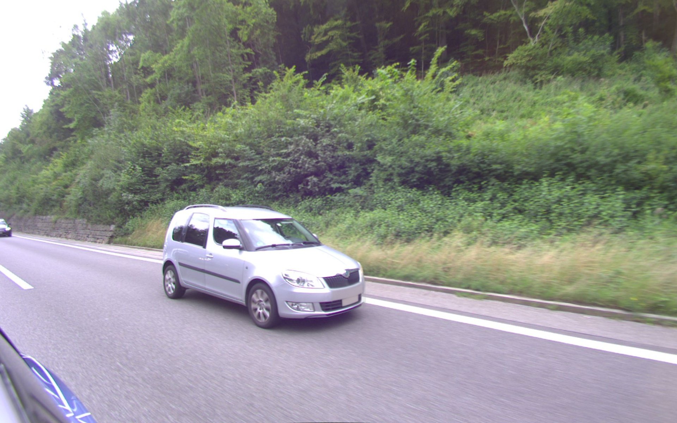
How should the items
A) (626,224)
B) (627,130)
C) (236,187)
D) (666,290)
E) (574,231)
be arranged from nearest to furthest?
(666,290)
(626,224)
(574,231)
(627,130)
(236,187)

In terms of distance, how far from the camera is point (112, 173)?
19.7 m

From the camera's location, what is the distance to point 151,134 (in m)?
21.6

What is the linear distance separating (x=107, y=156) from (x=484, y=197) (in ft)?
74.3

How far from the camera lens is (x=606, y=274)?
5.42 meters

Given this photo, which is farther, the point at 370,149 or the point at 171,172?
the point at 171,172

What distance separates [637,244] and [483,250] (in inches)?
107

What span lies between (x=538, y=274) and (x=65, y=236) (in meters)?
29.0

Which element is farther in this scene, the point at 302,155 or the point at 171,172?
the point at 171,172

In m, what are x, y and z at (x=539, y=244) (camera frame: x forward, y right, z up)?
(7.80, 4.57, -0.73)

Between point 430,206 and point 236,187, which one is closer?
point 430,206

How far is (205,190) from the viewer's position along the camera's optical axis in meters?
17.0

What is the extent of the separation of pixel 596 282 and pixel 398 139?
26.9 feet

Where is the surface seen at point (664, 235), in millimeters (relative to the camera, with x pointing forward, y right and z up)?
(6889, 6476, -480)

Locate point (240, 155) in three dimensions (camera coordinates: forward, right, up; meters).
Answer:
(16.45, -4.35, 2.51)

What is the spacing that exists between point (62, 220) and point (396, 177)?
27036 millimetres

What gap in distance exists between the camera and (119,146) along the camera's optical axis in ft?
75.6

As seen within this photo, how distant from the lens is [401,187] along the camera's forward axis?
11.6 metres

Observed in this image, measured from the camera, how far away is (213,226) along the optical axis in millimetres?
7390

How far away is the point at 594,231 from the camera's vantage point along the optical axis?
800 centimetres

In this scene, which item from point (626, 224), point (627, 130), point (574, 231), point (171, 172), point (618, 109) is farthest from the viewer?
point (171, 172)

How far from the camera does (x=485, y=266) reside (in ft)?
21.6

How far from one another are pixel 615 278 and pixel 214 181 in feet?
60.0
